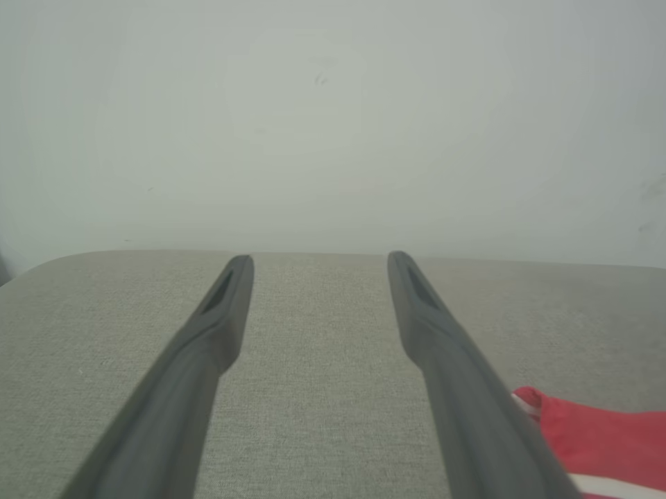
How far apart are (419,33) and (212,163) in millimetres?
435

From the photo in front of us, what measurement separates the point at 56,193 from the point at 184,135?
29.5cm

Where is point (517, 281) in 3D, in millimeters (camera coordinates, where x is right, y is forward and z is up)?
(258, 470, -44)

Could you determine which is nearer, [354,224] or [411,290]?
[411,290]

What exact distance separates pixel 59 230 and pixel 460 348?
2.853ft

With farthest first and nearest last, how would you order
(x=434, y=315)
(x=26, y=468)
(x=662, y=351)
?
(x=662, y=351)
(x=26, y=468)
(x=434, y=315)

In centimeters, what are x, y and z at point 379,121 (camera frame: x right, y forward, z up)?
(8.8, 62.0, 23.8)

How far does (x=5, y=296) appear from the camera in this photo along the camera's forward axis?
0.39m

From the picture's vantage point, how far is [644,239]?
75.3 centimetres

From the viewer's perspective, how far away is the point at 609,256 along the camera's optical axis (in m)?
0.77

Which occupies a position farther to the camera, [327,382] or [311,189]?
[311,189]

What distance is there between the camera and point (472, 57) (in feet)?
1.89

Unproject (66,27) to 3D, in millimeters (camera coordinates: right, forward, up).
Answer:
(-443, 538, 369)

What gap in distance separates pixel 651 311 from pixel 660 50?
1.716ft

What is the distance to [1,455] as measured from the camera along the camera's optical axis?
219 millimetres

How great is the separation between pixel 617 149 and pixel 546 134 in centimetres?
16.5

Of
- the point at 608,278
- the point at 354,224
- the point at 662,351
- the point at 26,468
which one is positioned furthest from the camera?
the point at 354,224

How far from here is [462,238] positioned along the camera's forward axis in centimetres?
73.0

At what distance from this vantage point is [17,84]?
57.3 cm

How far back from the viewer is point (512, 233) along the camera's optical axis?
731 millimetres

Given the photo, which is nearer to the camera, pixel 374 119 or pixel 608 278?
pixel 608 278

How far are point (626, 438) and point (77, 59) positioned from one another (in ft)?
2.84

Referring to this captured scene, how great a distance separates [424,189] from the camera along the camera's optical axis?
67.9 cm
